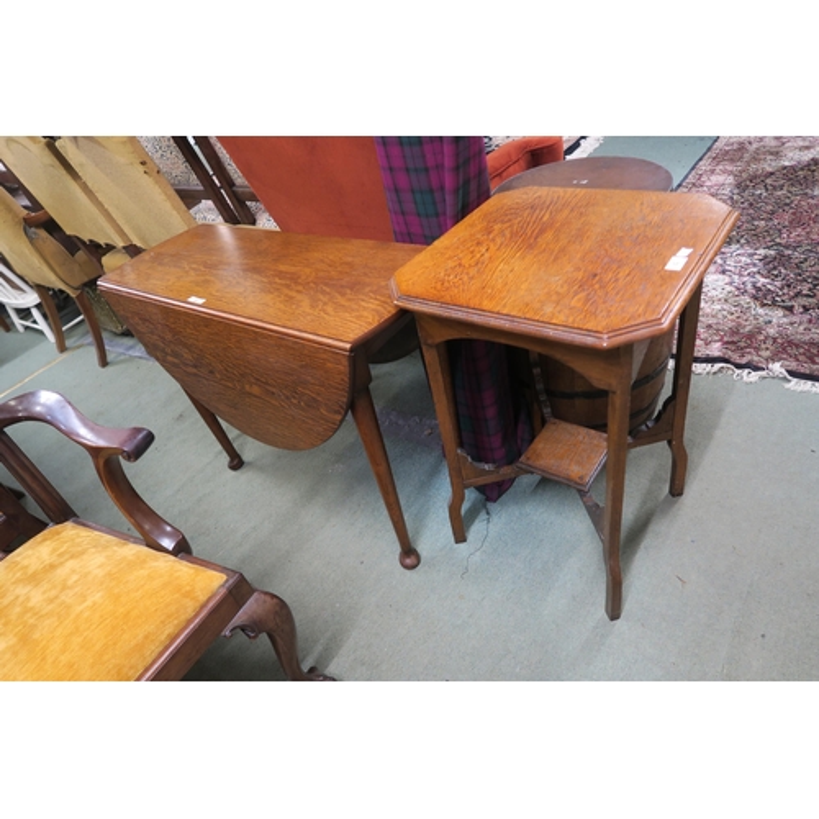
The chair leg seen at (276, 631) and the plaid blanket seen at (421, 218) sit about 1.12 meters from each other.
The estimated distance from the round wooden table top seen at (593, 174) to the table leg seen at (682, 390) is 0.81 meters.
The straight-line distance between the surface at (359, 331) and the surface at (194, 470) is 1.41 meters.
Straight-line distance, the surface at (190, 570) to the surface at (90, 644): 0.24 meters.
In this photo, of the table leg seen at (682, 390) and the surface at (359, 331), the more distant one is the table leg seen at (682, 390).
From the viewpoint of this photo, the round wooden table top seen at (593, 174) is 2.13 meters away.
Of the chair leg seen at (276, 631) and the plaid blanket seen at (421, 218), nearest the camera position is the chair leg.
From the lens, the surface at (90, 644) is about 1.35 meters away.
